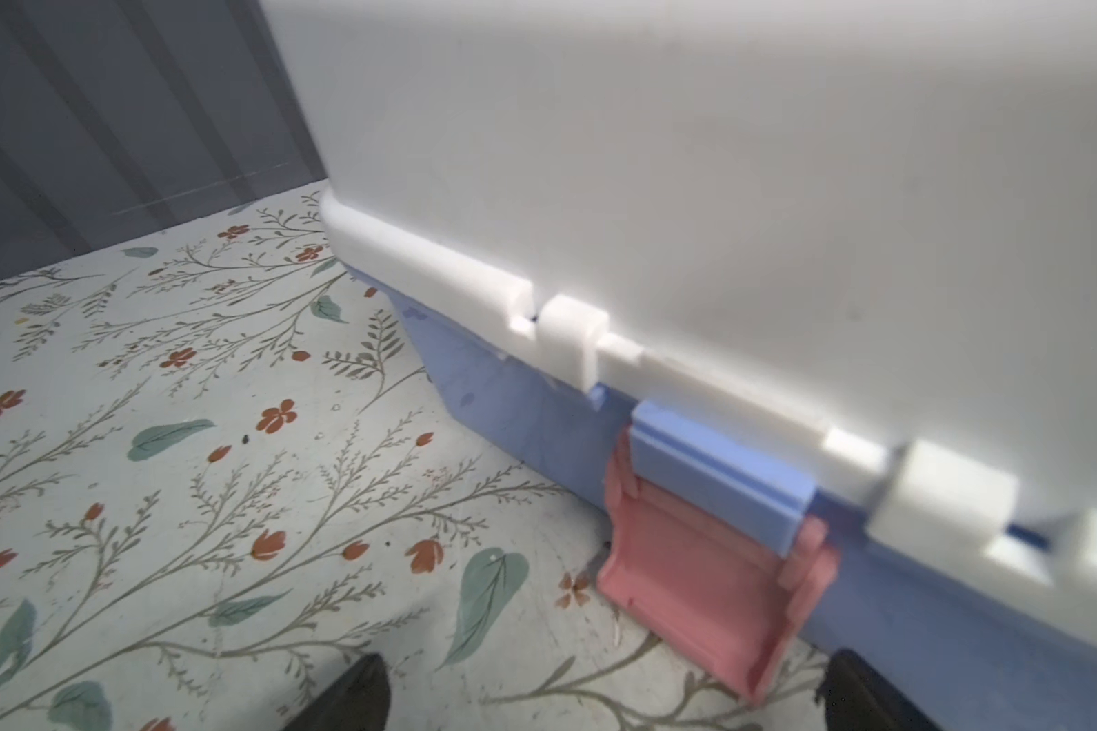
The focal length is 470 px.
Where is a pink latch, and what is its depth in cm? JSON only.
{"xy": [690, 575], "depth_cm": 10.9}
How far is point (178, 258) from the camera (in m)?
0.29
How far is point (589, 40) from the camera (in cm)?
6.0
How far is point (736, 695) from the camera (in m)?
0.12
